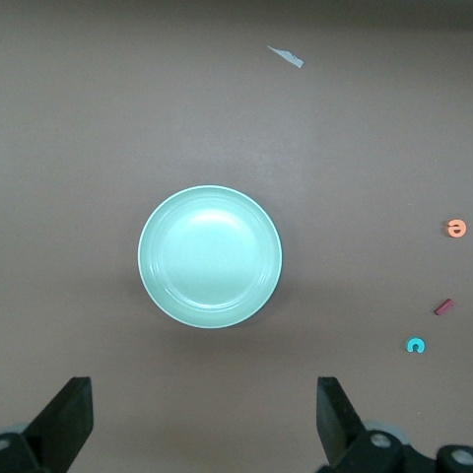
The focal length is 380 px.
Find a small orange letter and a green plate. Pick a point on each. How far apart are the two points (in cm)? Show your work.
Small orange letter: at (457, 227), depth ≈ 53.2 cm
Green plate: at (210, 246), depth ≈ 54.0 cm
Difference across the image ≈ 34.8 cm
Depth difference = 54.0 - 53.2 = 0.8 cm
Straight-line distance = √(difference across the image² + depth difference²) = √(34.8² + 0.8²) = 34.8 cm
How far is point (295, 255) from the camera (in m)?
0.55
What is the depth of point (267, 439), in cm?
56.7
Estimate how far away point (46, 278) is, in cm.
55.5
